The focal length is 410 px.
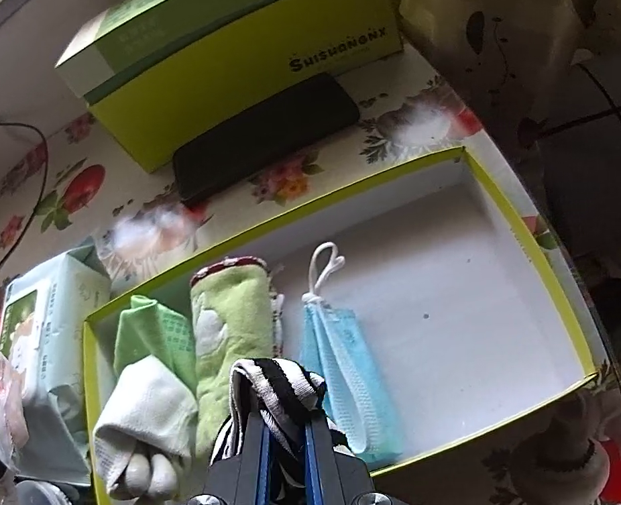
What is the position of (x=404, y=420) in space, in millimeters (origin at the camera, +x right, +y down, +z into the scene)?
(50, 86, 197)

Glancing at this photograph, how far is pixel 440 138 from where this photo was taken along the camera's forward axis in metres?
0.288

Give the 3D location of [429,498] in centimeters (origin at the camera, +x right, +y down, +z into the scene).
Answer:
(6.3, 12.2, 17.6)

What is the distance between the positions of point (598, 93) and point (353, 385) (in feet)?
1.678

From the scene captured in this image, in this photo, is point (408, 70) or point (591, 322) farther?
point (408, 70)

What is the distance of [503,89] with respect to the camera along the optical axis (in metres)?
0.377

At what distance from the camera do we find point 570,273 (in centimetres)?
20.2

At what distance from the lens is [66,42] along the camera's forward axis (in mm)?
392

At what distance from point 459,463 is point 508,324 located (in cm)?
7.9

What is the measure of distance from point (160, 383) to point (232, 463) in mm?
139

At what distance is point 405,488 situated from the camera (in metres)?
0.183

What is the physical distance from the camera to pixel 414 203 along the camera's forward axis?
0.855ft

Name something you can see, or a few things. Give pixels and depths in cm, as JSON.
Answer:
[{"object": "striped sock", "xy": [279, 388], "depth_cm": 10.9}, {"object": "box", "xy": [518, 237], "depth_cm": 20.7}, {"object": "rabbit towel", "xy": [229, 324], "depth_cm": 21.0}, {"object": "green cloth", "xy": [149, 331], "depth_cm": 22.8}, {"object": "mask", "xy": [347, 361], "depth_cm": 19.1}, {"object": "white sock", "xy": [142, 422], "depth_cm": 18.4}]

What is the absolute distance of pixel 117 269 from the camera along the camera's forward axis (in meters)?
0.324

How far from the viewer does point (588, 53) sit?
470mm

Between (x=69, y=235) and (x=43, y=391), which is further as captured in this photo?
(x=69, y=235)

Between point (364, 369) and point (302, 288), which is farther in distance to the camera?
point (302, 288)

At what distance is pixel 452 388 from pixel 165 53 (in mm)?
310
